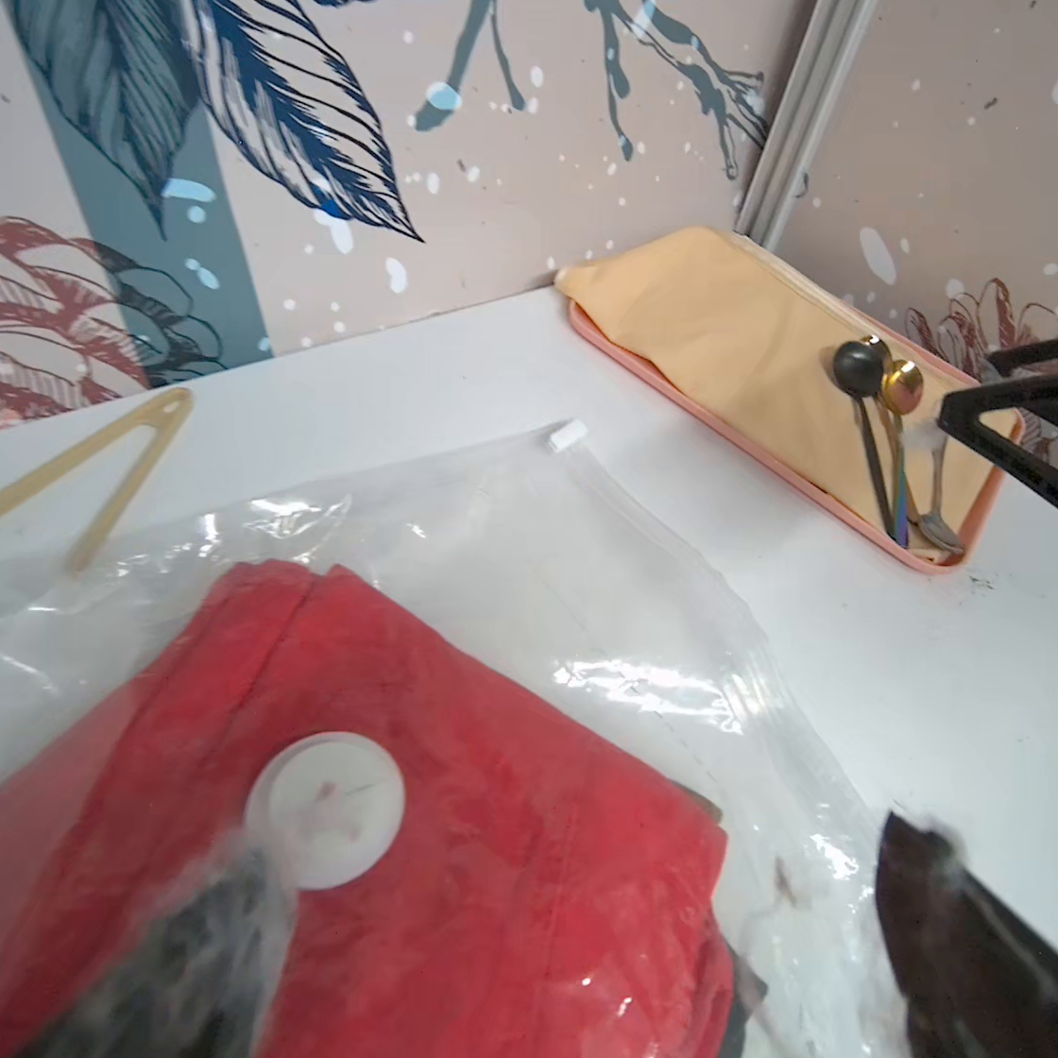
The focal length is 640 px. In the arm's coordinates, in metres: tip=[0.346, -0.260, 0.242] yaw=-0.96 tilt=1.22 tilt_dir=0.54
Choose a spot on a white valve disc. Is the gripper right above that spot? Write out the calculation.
White valve disc: pixel (324, 808)
Spot straight below the gripper: (493, 1012)
Error right in the image ≈ -0.066 m
Error up in the image ≈ 0.054 m
Image right, in the arm's axes = (cos(yaw), sin(yaw)) = (cos(-0.96), sin(-0.96)) = (0.574, -0.819)
Image up, in the arm's axes = (-sin(yaw), cos(yaw)) = (0.819, 0.574)
Move = error right × image right + error up × image up = -0.066 × (0.574, -0.819) + 0.054 × (0.819, 0.574) = (0.006, 0.085) m
Goal = tip + move = (0.346, -0.260) + (0.006, 0.085) = (0.352, -0.175) m
Length of the move = √(0.006² + 0.085²) = 0.085 m
Lined up (within 0.02 m)? 0.085 ≥ 0.02, so no
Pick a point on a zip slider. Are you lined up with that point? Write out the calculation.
Zip slider: pixel (568, 435)
Spot straight below the gripper: (493, 1012)
Error right in the image ≈ 0.029 m
Error up in the image ≈ 0.325 m
Image right, in the arm's axes = (cos(yaw), sin(yaw)) = (cos(-0.96), sin(-0.96)) = (0.574, -0.819)
Image up, in the arm's axes = (-sin(yaw), cos(yaw)) = (0.819, 0.574)
Move = error right × image right + error up × image up = 0.029 × (0.574, -0.819) + 0.325 × (0.819, 0.574) = (0.283, 0.163) m
Goal = tip + move = (0.346, -0.260) + (0.283, 0.163) = (0.629, -0.097) m
Length of the move = √(0.283² + 0.163²) = 0.327 m
Lined up (within 0.02 m)? 0.327 ≥ 0.02, so no
